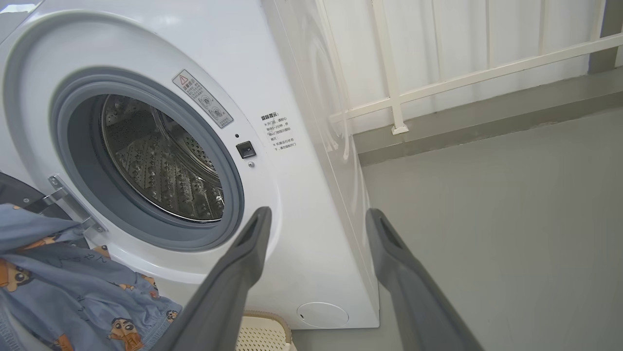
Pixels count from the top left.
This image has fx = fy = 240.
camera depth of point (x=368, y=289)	435 mm
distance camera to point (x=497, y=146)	878 mm
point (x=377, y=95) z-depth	1019 mm
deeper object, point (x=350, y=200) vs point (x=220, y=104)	point (x=350, y=200)
